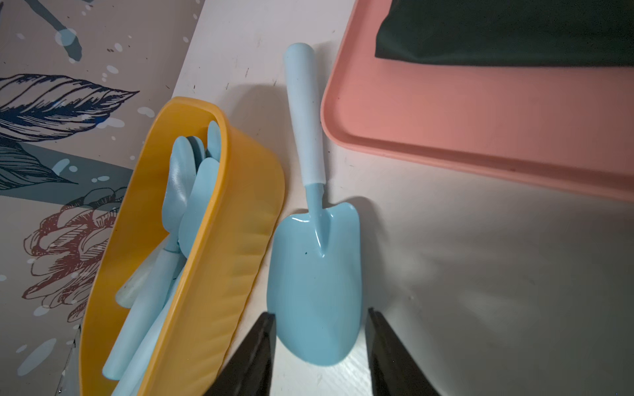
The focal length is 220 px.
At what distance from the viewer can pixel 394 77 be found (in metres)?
0.144

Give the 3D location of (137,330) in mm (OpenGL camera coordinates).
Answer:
(-156, -109, -191)

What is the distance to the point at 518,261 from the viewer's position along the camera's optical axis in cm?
9.5

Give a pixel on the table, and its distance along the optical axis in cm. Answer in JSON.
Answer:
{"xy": [445, 257], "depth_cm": 11.1}

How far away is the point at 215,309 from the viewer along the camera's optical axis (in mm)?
152

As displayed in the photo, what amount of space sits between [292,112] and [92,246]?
0.527 metres

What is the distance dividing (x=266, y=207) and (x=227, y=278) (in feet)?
0.171

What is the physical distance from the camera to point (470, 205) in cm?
10.9

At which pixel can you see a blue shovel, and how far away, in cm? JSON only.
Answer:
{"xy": [315, 274], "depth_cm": 14.5}

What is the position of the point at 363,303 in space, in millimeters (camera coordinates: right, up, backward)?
(26, -59, -129)

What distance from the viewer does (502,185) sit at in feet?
0.339

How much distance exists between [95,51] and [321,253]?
1.704ft

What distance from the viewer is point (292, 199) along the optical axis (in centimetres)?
17.9

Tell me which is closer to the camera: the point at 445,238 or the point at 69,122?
the point at 445,238

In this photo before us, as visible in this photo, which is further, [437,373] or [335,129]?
[335,129]

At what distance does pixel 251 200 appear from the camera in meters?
0.147

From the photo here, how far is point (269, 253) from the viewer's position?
18.2 cm

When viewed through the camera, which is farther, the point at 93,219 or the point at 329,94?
the point at 93,219

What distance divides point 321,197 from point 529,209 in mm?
107
